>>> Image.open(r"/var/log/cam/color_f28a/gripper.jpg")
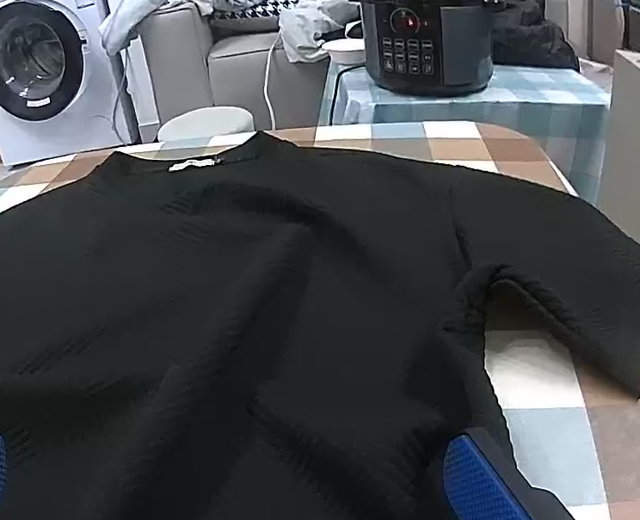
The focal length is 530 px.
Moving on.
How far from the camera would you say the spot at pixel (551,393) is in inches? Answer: Approx. 11.0 inches
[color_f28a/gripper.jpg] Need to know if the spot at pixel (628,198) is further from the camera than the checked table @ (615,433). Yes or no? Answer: Yes
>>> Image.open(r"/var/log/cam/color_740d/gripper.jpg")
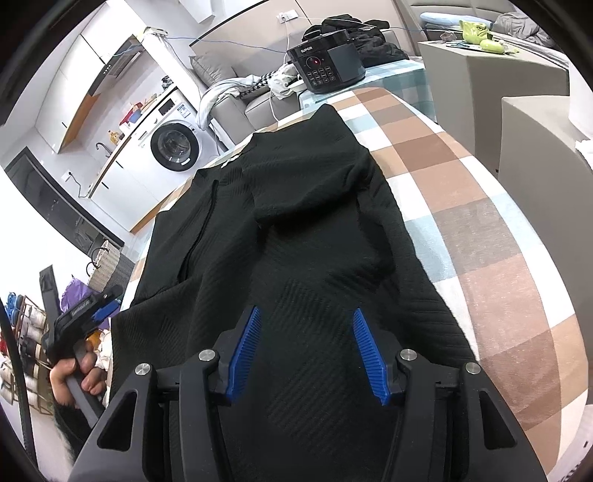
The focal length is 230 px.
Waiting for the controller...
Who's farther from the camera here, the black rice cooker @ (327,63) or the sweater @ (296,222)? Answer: The black rice cooker
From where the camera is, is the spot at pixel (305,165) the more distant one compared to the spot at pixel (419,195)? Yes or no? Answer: Yes
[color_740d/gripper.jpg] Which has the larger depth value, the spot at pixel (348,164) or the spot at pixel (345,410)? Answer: The spot at pixel (348,164)
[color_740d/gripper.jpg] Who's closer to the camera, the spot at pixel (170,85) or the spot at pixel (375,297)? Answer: The spot at pixel (375,297)
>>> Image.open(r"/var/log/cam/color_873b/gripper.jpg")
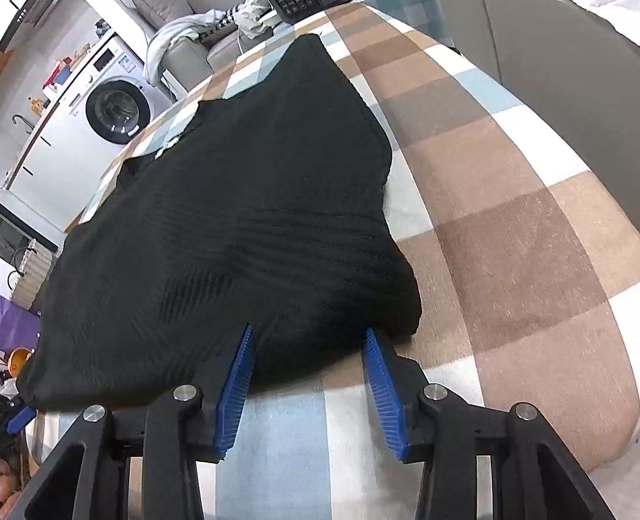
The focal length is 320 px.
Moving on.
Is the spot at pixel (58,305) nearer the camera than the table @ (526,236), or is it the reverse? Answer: The table @ (526,236)
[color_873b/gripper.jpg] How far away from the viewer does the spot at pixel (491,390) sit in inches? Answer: Approx. 4.1 inches
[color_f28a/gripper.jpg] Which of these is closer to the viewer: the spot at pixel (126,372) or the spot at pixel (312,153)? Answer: The spot at pixel (126,372)
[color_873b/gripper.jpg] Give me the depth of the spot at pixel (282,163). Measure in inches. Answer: Approx. 7.9 inches
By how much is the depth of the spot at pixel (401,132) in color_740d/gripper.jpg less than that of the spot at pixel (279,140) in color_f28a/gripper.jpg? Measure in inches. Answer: 12.6 inches
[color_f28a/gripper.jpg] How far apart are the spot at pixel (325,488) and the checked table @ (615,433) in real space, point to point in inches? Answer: Approx. 6.4 inches
